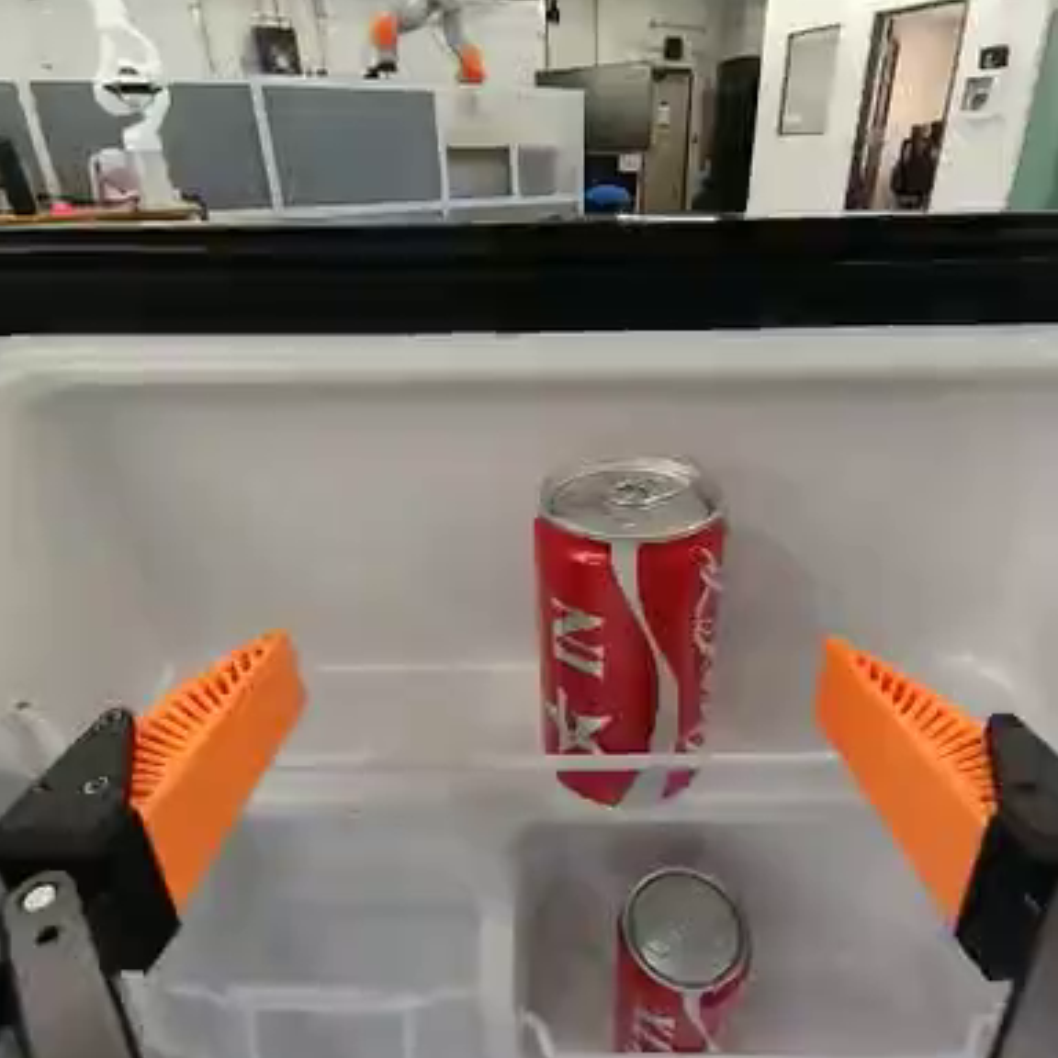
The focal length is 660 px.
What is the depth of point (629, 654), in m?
0.18
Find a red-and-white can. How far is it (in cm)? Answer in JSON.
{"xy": [629, 530], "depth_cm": 17.4}
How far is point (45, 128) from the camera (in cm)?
248.8
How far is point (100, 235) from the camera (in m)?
0.20
